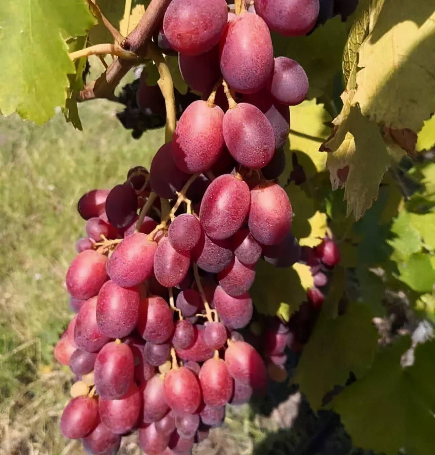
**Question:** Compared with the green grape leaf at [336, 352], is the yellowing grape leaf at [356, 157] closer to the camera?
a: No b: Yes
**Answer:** b

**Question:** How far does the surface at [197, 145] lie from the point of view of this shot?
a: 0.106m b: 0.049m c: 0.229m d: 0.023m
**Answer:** c

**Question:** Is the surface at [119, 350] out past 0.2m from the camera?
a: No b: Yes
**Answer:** b

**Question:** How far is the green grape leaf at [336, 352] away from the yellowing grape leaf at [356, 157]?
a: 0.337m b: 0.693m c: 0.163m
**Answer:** c

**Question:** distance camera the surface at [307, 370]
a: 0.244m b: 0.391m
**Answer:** b

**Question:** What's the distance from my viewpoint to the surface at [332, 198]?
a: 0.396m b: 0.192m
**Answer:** a

